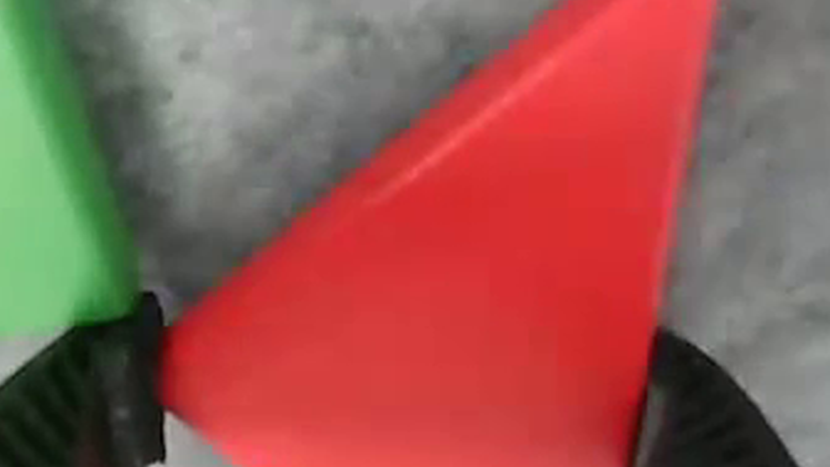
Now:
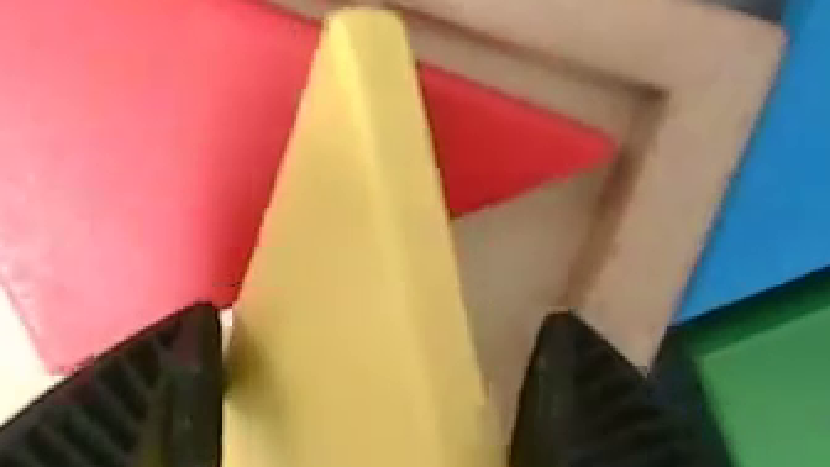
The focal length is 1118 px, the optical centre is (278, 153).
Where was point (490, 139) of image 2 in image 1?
out of view
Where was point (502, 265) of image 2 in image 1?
out of view
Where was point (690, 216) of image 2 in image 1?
out of view
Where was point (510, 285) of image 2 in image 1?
out of view
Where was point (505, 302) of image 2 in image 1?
out of view
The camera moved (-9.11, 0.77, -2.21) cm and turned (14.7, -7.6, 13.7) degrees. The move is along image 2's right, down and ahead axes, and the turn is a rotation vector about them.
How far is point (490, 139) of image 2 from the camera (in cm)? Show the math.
Match in image 1: out of view, so can't triangulate
Depth by eye ≈ 12.3 cm
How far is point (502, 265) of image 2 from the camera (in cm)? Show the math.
Match in image 1: out of view, so can't triangulate
Depth by eye ≈ 12.9 cm
